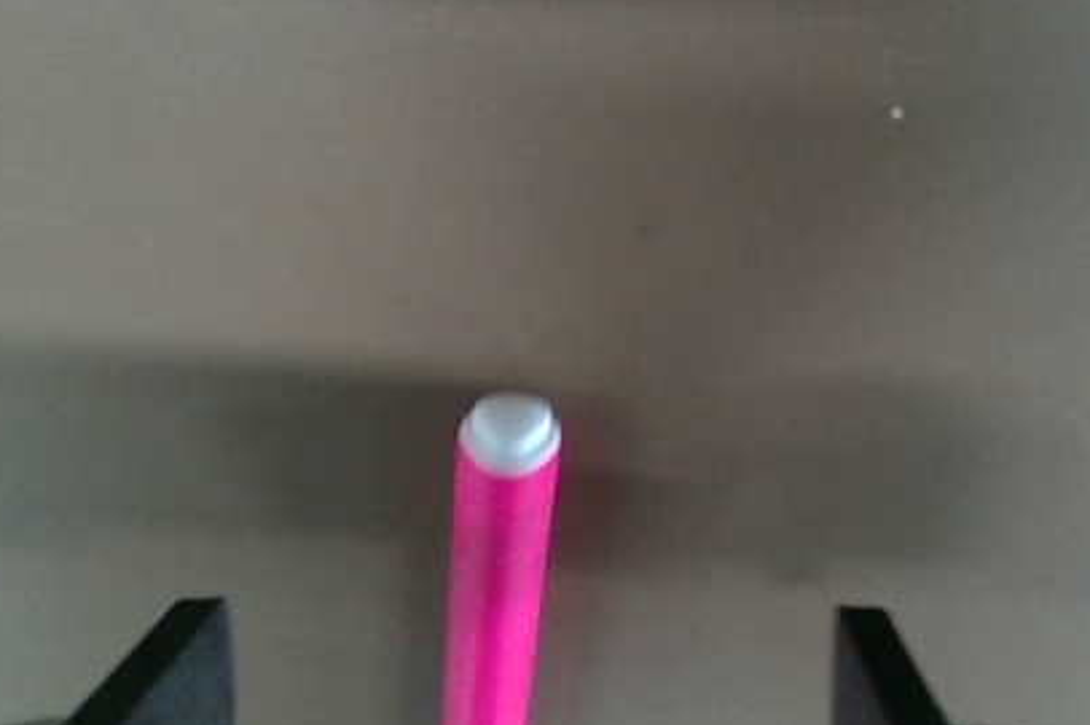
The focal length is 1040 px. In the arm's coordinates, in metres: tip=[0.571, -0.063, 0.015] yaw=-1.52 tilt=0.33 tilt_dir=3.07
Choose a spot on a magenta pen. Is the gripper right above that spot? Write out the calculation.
Magenta pen: at (495, 656)
Spot straight below the gripper: (548, 574)
Error right in the picture ≈ -0.010 m
Error up in the picture ≈ -0.016 m
Picture right, in the arm's axes = (cos(yaw), sin(yaw)) = (cos(-1.52), sin(-1.52)) = (0.051, -0.999)
Picture up, in the arm's axes = (-sin(yaw), cos(yaw)) = (0.999, 0.051)
Move = error right × picture right + error up × picture up = -0.010 × (0.051, -0.999) + (-0.016) × (0.999, 0.051) = (-0.016, 0.009) m
Target = tip + move = (0.571, -0.063) + (-0.016, 0.009) = (0.555, -0.054) m
Length of the move = √((-0.016)² + 0.009²) = 0.018 m
Lined up (within 0.02 m)? 0.018 < 0.02, so yes
